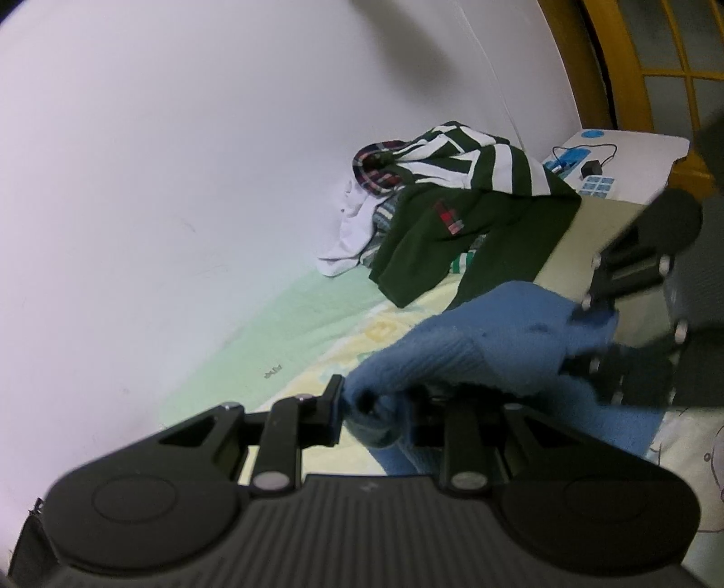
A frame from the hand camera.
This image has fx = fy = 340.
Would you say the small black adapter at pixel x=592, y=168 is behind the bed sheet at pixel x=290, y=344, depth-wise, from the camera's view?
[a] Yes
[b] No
[a] Yes
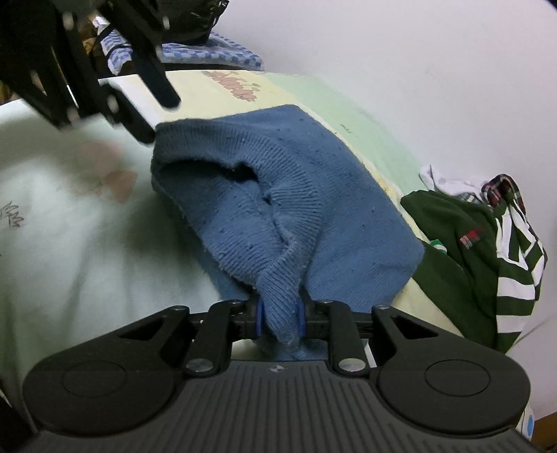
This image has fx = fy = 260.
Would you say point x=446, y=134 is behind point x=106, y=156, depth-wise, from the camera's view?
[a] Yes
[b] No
[a] Yes
